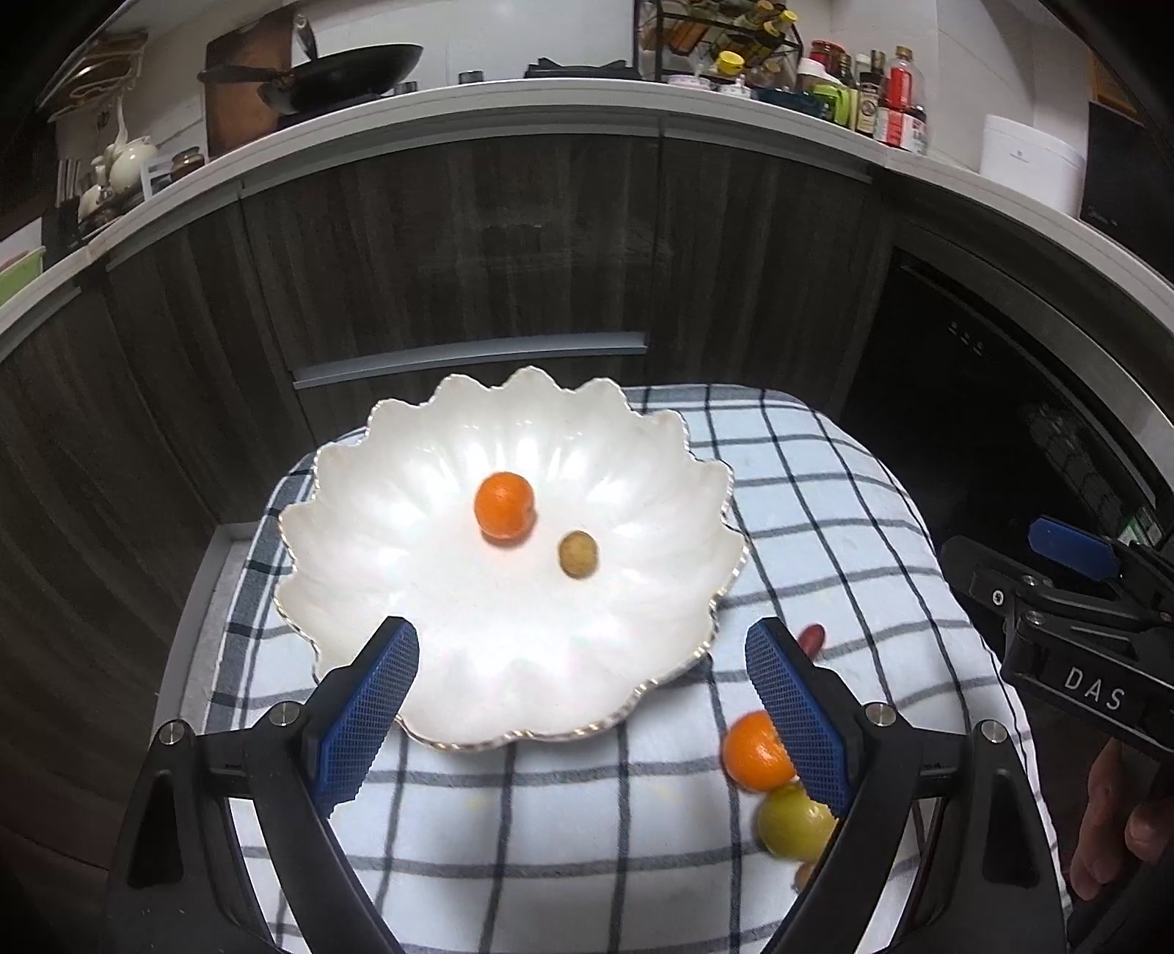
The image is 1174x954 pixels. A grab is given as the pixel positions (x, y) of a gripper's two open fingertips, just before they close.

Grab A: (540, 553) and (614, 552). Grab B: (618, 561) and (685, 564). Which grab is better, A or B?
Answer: A

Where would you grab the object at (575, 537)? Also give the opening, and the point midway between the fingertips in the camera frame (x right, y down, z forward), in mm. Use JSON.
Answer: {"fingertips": [[543, 561], [612, 561]], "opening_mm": 45, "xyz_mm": [-3, 40, 293]}

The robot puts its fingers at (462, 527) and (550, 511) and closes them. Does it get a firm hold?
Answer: Yes

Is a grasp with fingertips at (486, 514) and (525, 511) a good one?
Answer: No

